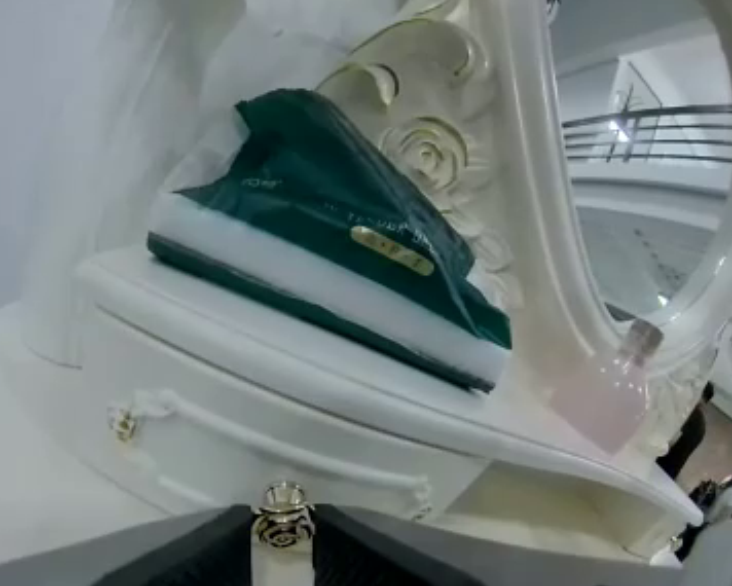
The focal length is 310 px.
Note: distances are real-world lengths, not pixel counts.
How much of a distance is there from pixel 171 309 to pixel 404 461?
3.99 inches

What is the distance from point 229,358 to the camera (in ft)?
0.270

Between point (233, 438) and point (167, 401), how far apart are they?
0.094ft

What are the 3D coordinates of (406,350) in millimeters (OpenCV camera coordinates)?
(16, 22, 123)

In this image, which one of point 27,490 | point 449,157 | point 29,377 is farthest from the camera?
point 449,157

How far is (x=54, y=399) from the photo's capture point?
10.7cm

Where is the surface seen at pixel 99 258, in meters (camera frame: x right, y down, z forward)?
(-0.089, -0.016, 0.083)

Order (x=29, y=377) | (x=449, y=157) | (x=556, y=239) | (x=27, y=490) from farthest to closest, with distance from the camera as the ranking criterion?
(x=556, y=239) > (x=449, y=157) > (x=29, y=377) > (x=27, y=490)

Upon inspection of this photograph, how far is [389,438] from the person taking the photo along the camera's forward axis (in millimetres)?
108

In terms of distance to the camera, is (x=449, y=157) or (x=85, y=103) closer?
(x=85, y=103)

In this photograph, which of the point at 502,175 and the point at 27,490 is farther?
the point at 502,175

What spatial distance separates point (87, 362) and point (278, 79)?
0.196 metres

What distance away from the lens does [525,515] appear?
243mm

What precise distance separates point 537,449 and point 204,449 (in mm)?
146

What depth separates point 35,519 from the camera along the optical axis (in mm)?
57

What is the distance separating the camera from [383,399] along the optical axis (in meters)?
0.096

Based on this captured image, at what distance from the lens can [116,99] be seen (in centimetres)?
11.3

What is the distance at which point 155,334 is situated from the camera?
0.256 ft

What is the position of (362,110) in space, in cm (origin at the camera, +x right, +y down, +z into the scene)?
(0.2, -11.8, 19.5)

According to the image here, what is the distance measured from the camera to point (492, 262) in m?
0.248

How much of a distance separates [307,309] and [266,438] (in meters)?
0.049

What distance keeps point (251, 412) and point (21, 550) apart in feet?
0.378

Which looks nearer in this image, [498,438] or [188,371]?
[188,371]
